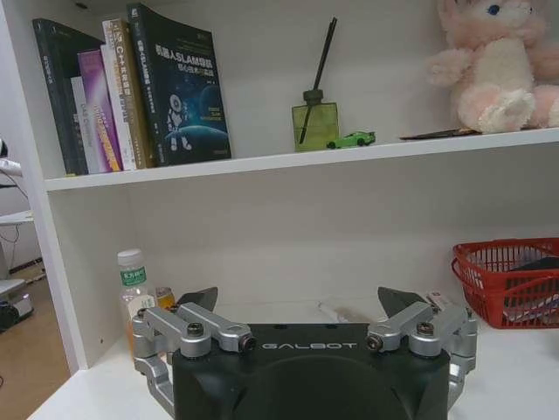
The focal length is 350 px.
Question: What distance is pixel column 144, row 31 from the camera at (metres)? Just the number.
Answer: 0.534

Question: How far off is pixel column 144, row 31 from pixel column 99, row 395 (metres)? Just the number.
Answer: 0.572

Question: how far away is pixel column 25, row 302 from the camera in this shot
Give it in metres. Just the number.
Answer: 2.619

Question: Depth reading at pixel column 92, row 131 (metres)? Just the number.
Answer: 0.589

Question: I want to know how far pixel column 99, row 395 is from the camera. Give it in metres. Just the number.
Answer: 0.531

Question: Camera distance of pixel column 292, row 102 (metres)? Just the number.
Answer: 0.705

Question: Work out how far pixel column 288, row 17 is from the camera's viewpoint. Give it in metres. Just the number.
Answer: 0.671

